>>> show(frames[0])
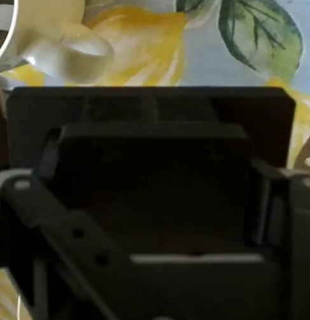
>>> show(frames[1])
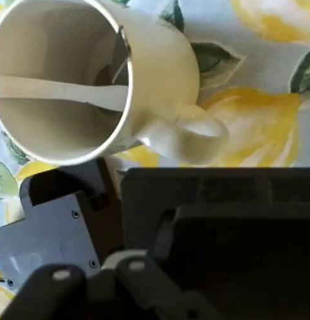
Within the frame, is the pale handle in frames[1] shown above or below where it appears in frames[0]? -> Below.
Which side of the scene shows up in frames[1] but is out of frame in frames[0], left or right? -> Left.
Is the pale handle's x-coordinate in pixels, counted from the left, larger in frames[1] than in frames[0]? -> Yes.
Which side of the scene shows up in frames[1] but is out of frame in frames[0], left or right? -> Left.
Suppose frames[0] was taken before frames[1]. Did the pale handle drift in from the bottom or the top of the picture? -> The top.
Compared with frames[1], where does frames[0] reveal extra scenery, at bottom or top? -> Bottom.
